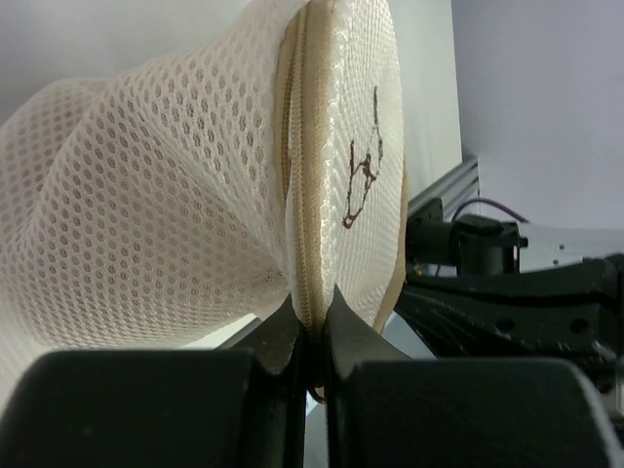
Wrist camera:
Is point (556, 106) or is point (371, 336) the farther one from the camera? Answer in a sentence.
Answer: Point (556, 106) is the farther one.
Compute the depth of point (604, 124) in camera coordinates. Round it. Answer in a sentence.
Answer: I'd say 61 centimeters.
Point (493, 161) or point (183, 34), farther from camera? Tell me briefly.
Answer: Looks like point (493, 161).
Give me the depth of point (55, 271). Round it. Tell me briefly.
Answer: Around 14 centimeters.
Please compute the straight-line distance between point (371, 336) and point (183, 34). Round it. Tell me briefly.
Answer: ~27 centimeters
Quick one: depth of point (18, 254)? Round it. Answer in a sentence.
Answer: The depth is 14 centimeters.
